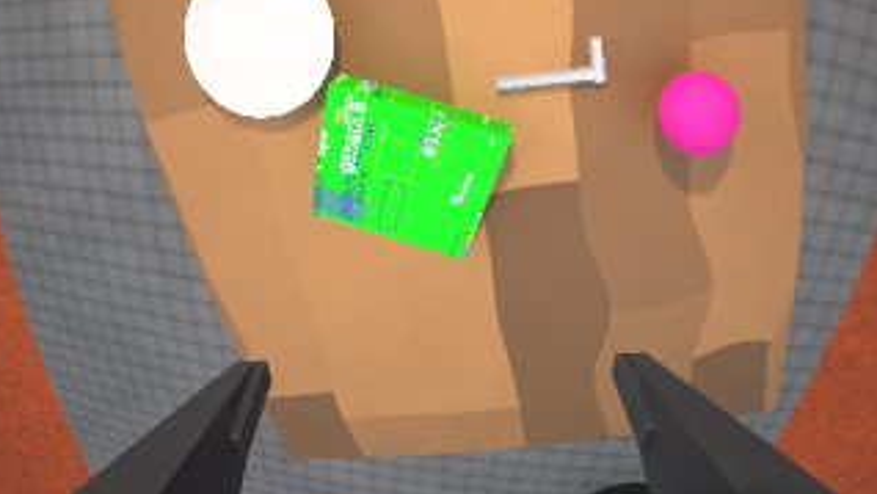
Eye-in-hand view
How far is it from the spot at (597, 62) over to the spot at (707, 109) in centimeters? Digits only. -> 5.7
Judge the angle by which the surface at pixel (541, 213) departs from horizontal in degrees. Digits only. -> 0
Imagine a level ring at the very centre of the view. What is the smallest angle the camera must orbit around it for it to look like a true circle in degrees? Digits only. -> 29
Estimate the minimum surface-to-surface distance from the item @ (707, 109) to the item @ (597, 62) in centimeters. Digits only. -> 2.7
